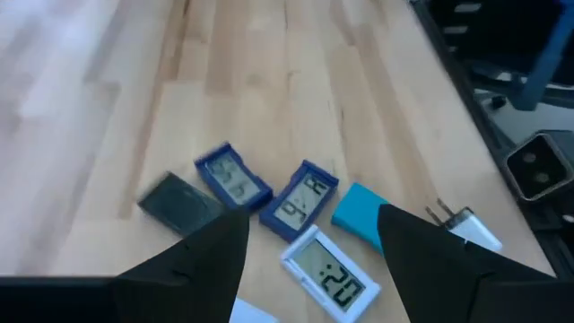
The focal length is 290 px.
### Is a left pan the correct fix for the white plug @ (x=466, y=228) being off-centre?
no

### From the camera's view, which side of the white display @ (x=327, y=280) should you push, left or right, to slide it toward the white plug @ (x=466, y=228)?
left

